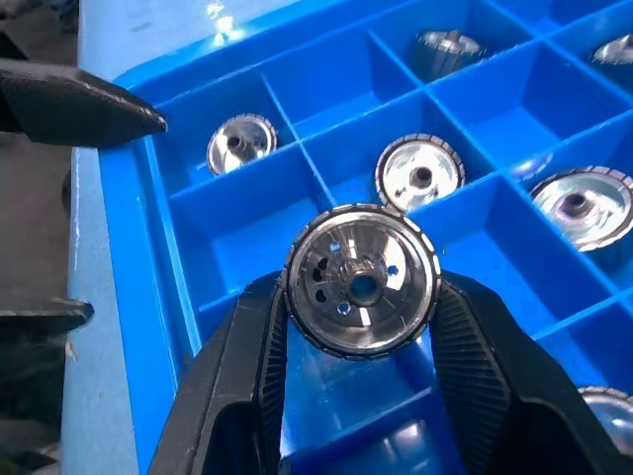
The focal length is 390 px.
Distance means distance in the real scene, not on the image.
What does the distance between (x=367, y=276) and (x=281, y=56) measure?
0.425 ft

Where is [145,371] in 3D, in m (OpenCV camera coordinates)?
(-0.043, 0.035, 0.101)

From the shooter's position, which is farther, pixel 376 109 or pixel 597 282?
pixel 376 109

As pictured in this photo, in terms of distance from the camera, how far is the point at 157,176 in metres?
0.149

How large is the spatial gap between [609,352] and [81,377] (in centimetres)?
20.0

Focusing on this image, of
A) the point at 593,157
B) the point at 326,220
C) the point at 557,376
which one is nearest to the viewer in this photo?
the point at 557,376

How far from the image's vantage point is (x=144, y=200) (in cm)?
13.5

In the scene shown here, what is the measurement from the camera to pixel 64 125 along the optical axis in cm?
13.4

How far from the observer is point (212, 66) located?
16.8cm

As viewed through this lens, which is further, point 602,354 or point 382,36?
point 382,36

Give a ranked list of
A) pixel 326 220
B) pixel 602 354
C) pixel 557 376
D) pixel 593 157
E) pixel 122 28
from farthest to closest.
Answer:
1. pixel 122 28
2. pixel 593 157
3. pixel 602 354
4. pixel 326 220
5. pixel 557 376

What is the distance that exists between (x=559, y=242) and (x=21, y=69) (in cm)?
17.8

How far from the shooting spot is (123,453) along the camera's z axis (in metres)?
0.150

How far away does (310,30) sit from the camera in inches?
6.80

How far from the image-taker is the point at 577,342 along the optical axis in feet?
0.430

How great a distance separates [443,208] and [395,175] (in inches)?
0.96

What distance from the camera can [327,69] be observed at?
0.190 metres

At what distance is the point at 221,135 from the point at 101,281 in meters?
0.093

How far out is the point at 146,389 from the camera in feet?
0.324

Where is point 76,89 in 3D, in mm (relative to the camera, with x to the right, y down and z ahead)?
(-75, -47, 124)

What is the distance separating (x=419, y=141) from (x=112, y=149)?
0.118 metres

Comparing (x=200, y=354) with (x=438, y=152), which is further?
(x=438, y=152)

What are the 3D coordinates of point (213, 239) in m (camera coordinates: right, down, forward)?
(-0.044, 0.001, 0.175)
